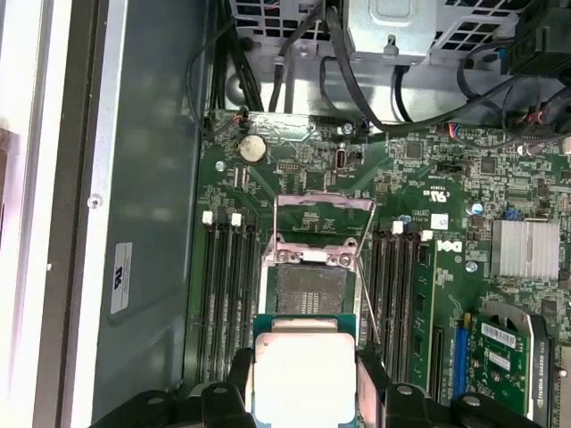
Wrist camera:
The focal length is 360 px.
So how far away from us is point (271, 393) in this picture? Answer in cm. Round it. 15 cm.
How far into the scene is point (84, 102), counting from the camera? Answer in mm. Roughly 116 mm from the viewpoint.
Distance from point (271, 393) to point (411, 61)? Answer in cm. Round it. That's roughly 19 cm.
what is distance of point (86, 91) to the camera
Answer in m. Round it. Roughly 0.12 m from the viewpoint.
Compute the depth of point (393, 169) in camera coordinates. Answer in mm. 270 mm or so.
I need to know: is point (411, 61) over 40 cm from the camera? no
